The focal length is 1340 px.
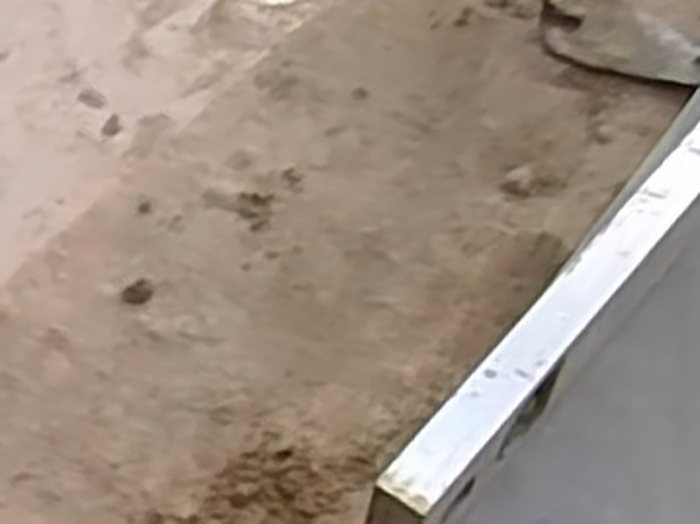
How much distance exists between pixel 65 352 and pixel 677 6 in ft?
1.928

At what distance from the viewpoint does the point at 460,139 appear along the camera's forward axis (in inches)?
38.46

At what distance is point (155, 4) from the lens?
1334 mm

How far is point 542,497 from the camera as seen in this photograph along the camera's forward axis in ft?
1.694

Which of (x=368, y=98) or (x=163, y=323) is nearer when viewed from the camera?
(x=163, y=323)

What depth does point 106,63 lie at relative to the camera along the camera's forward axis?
4.160 feet

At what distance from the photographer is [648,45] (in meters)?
1.058

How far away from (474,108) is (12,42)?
49.5 cm

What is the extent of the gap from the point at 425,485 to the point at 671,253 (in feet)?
0.610

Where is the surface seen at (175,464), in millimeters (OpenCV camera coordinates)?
(-101, 117, 770)

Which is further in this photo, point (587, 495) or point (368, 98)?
point (368, 98)

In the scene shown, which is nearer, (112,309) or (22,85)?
(112,309)

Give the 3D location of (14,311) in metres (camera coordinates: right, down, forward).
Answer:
(-0.209, 0.031, 0.826)

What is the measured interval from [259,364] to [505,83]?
0.335 metres

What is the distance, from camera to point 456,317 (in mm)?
864

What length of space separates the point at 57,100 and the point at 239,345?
19.44 inches

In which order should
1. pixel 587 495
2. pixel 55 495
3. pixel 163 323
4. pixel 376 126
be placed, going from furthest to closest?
pixel 376 126, pixel 163 323, pixel 55 495, pixel 587 495

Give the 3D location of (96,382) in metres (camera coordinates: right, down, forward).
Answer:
(-0.152, 0.072, 0.799)

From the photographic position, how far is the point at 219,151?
3.082 ft

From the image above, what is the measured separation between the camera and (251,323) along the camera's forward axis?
0.844 metres

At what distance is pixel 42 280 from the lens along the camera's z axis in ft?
2.757

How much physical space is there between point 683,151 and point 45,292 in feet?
1.381

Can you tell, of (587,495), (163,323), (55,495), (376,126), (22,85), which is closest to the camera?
(587,495)
